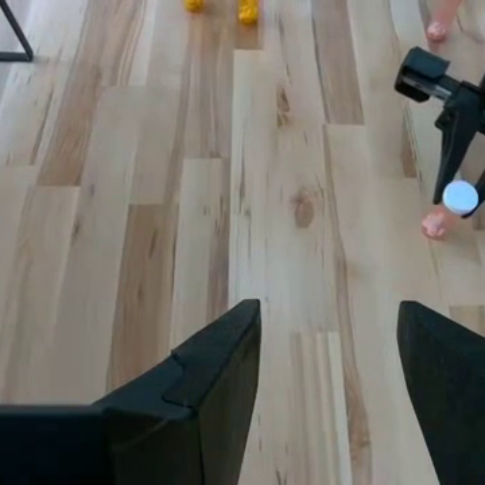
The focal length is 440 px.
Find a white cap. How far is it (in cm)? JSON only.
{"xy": [461, 194], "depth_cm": 33.8}
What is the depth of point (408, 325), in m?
0.099
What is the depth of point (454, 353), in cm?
7.8
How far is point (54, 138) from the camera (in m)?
0.402
